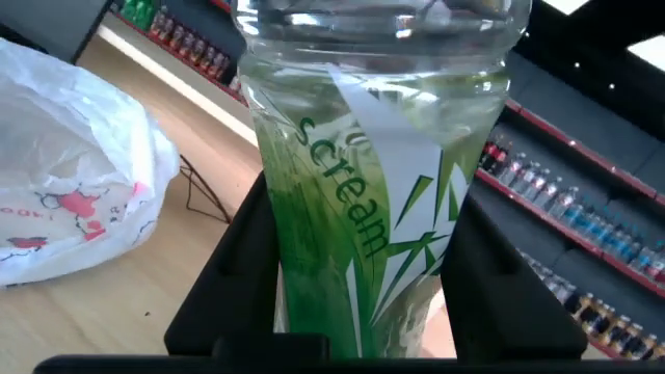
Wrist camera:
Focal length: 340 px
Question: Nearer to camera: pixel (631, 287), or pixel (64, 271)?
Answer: pixel (64, 271)

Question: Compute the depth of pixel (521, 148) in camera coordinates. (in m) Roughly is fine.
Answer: 1.74 metres

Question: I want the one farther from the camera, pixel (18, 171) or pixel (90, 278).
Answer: pixel (18, 171)

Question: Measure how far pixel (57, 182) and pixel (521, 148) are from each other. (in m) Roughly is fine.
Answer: 1.87 metres

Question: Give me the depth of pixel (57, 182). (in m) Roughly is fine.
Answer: 0.43 metres

